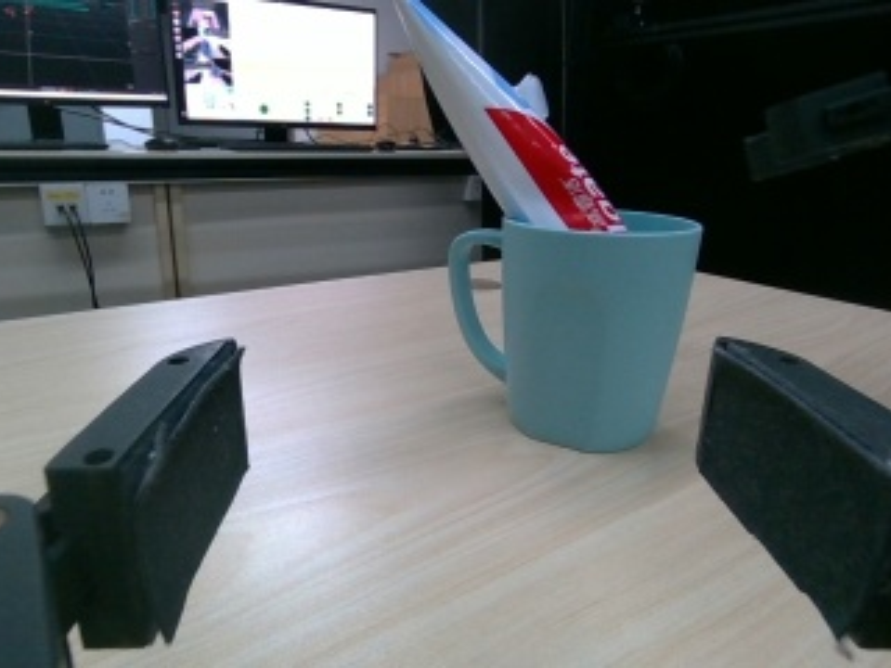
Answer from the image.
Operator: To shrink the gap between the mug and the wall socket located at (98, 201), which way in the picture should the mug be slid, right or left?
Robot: left
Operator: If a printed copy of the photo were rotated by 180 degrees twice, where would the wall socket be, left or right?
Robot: left
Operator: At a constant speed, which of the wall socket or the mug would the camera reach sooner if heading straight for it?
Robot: the mug
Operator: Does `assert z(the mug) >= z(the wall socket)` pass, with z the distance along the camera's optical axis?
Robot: no
